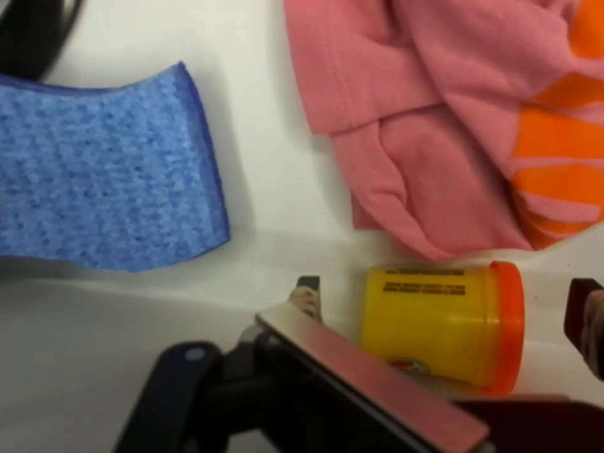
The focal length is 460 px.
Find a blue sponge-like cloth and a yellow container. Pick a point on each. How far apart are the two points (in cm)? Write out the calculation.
Blue sponge-like cloth: at (91, 170), depth ≈ 15.5 cm
Yellow container: at (428, 326), depth ≈ 16.6 cm
Offset in the image plane ≈ 12.7 cm
Depth offset = 16.6 − 15.5 = 1.1 cm
Straight-line distance = √(offset in the image plane² + depth offset²) = √(12.7² + 1.1²) = 12.7 cm
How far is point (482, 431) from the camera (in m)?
0.075
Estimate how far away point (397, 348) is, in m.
0.170
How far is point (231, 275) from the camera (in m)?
0.193
